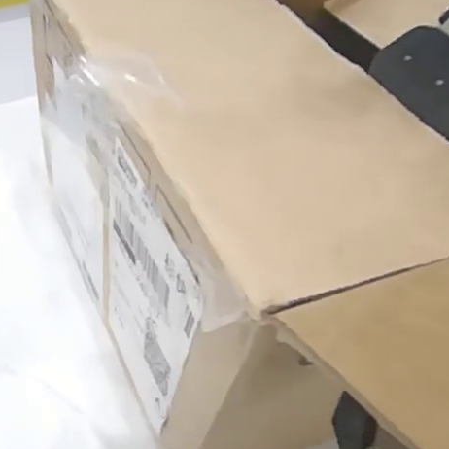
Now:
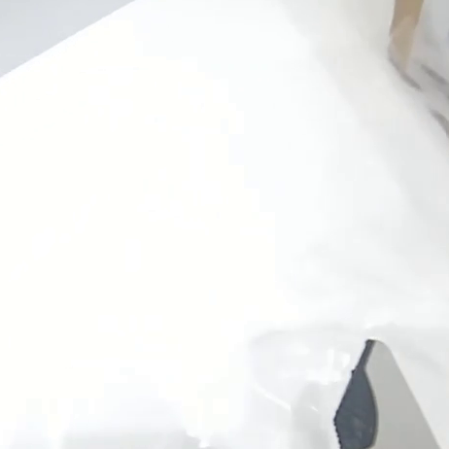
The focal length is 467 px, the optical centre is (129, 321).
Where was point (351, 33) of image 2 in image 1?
[35, 183]
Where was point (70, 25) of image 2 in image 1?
out of view
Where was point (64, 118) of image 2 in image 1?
out of view
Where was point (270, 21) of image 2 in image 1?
out of view
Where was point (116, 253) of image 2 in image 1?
out of view
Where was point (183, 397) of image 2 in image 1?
out of view
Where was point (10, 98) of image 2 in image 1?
out of view
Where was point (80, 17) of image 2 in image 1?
out of view
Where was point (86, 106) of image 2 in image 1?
out of view
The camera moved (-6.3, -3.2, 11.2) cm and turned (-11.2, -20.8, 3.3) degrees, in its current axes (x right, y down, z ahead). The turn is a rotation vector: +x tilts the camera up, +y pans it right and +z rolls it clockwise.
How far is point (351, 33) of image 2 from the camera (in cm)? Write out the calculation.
In image 1: (35, 183)
Lens distortion: too large to triangulate
Estimated depth: about 22.5 cm
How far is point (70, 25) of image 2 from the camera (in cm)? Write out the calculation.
In image 1: out of view, so can't triangulate
Estimated depth: about 134.7 cm
